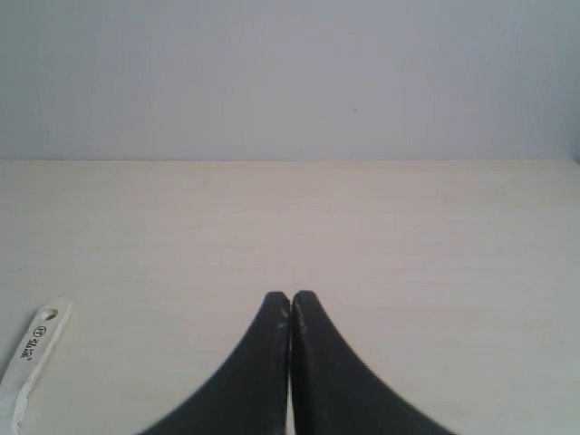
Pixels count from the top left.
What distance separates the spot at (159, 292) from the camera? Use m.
The camera is 0.425 m from the spot at (159, 292).
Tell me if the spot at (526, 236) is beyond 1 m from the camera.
No
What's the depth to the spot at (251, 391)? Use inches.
The spot at (251, 391) sits about 2.9 in away.
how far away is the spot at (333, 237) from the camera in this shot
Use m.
I'd estimate 0.509 m.
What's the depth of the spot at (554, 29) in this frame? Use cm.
Roughly 58.6 cm from the viewpoint.
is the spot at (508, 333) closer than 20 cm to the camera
No
